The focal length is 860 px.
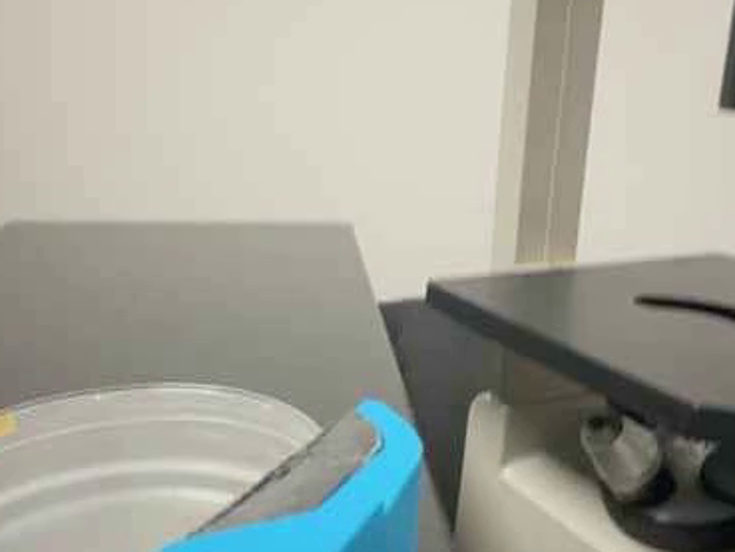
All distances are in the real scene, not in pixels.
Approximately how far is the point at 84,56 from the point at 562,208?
0.672 m

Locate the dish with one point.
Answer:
(78, 491)

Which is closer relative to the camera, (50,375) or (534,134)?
(50,375)

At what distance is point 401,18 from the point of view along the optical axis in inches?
37.71

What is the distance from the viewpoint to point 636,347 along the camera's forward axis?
297mm

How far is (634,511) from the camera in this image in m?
0.328

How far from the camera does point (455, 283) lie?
0.378m

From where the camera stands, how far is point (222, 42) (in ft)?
3.130

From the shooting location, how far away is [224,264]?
0.523 meters

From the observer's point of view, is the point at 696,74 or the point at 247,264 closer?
the point at 247,264

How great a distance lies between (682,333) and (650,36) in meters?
0.746

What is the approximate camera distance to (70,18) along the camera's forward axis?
942mm

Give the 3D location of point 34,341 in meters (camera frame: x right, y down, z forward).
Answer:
(-0.140, 0.028, 0.370)

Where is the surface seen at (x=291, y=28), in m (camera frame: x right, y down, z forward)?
(-0.080, -0.263, 0.954)

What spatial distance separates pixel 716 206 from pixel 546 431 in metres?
0.718

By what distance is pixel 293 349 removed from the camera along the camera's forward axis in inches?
14.41

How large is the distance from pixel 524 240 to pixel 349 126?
1.861 ft

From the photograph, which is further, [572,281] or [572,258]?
[572,258]
